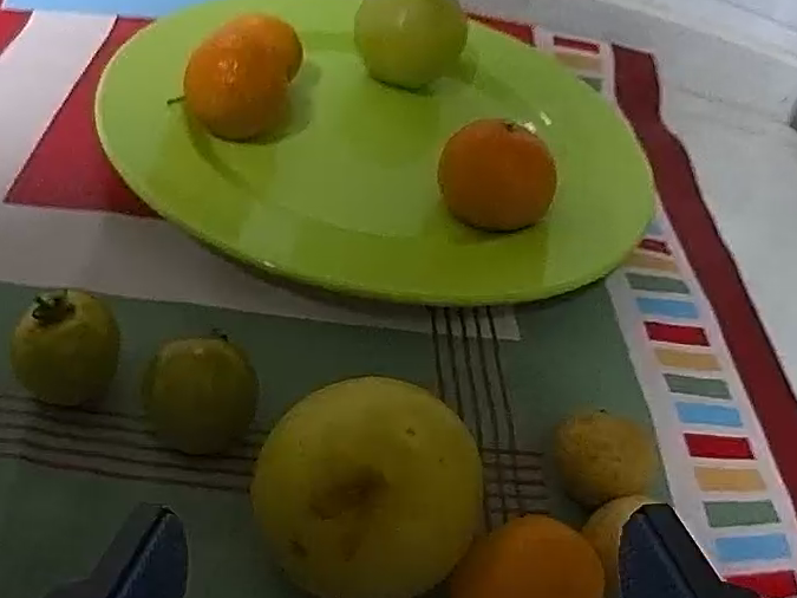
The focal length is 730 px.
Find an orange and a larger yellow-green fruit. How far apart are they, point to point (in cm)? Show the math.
Orange: at (526, 585), depth ≈ 14.0 cm
Larger yellow-green fruit: at (368, 473), depth ≈ 12.9 cm
Difference in the image plane ≈ 4.1 cm
Depth difference = 14.0 - 12.9 = 1.1 cm
Straight-line distance = √(difference in the image plane² + depth difference²) = √(4.1² + 1.1²) = 4.2 cm
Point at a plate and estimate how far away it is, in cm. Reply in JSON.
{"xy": [335, 201], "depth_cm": 25.0}
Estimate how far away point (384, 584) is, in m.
0.133
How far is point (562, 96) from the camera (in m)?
0.321
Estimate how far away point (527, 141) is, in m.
0.240
